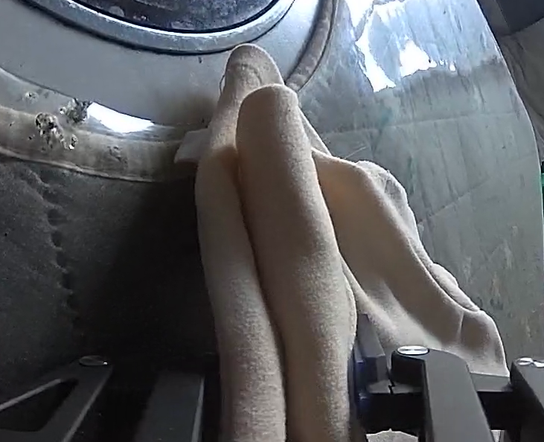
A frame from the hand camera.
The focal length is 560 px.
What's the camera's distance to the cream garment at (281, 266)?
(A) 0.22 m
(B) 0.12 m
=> (B)
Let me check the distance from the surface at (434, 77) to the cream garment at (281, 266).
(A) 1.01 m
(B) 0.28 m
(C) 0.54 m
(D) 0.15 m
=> (B)
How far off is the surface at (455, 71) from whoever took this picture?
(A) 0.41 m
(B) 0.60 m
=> (A)
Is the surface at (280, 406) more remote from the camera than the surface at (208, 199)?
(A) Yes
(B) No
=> (B)
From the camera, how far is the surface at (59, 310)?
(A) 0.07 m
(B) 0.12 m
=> (B)
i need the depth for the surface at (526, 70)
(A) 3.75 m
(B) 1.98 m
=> (B)
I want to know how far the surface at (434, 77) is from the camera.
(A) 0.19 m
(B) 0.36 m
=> (B)
